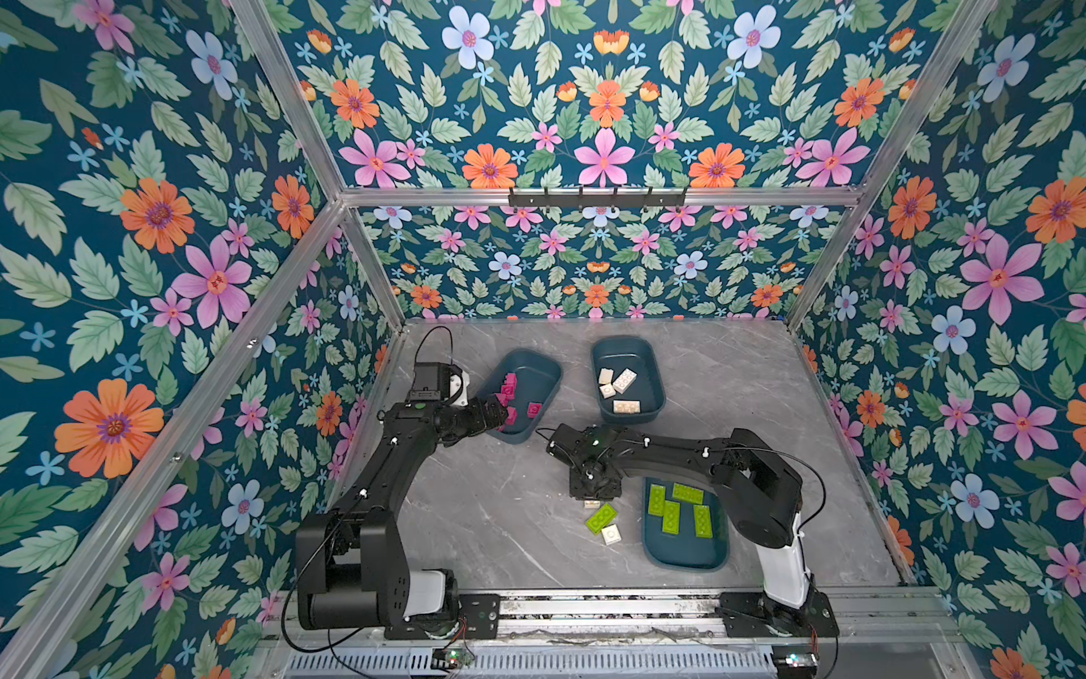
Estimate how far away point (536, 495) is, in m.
0.90
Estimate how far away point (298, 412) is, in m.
0.85
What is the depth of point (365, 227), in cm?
102.1
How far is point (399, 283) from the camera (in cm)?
116.1
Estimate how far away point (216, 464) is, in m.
0.66
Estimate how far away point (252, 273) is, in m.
0.72
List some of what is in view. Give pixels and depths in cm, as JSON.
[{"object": "green long brick", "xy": [658, 499], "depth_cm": 88.4}, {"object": "green long brick", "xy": [671, 514], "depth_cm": 86.1}, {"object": "green long brick", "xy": [606, 513], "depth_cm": 87.0}, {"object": "black bracket on rail", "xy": [581, 201], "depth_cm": 93.3}, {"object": "white small brick", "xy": [611, 534], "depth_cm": 83.7}]
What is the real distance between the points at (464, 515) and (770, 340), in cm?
93.1
